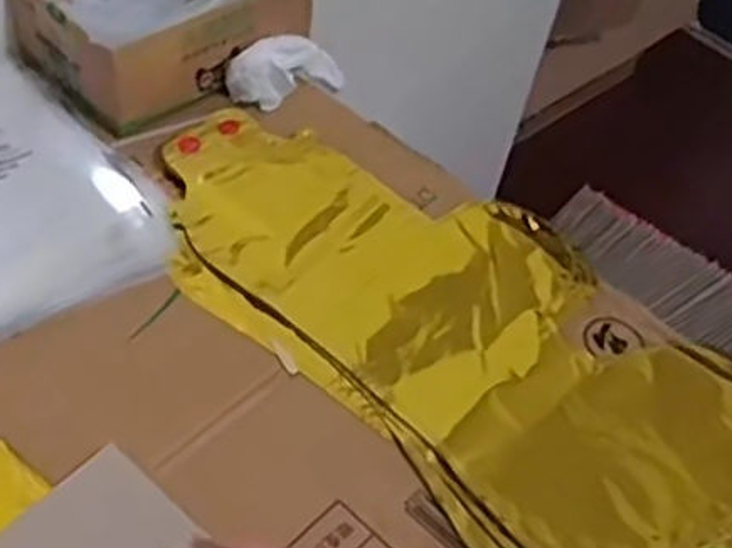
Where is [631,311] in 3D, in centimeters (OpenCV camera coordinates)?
(17.2, 2.5, 64.9)

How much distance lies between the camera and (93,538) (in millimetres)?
481

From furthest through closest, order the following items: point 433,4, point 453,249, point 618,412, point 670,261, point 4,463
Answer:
point 433,4 > point 670,261 > point 453,249 > point 618,412 > point 4,463

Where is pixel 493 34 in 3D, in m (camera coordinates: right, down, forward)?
(0.189, -0.357, 1.492)

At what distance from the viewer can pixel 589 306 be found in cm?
64.2

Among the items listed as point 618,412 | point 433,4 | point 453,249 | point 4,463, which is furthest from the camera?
point 433,4

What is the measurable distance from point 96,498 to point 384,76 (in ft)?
3.859

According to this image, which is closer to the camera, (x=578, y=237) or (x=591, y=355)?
(x=591, y=355)

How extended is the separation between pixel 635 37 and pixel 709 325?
914 millimetres

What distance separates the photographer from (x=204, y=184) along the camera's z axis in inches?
25.25

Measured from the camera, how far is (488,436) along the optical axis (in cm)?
55.3

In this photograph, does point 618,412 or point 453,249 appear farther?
point 453,249

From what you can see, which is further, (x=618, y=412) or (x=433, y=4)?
(x=433, y=4)

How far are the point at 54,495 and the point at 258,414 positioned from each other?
123mm

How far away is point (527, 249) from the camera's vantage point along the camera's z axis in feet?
2.139

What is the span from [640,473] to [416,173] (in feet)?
0.851

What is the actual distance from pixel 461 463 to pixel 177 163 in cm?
27.9

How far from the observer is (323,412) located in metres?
0.556

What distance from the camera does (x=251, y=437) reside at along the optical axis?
1.794 ft

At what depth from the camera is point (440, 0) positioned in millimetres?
1472

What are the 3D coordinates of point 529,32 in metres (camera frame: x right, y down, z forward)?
(0.240, -0.356, 1.482)

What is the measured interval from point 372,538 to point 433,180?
27.9 centimetres

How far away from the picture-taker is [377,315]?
600 mm
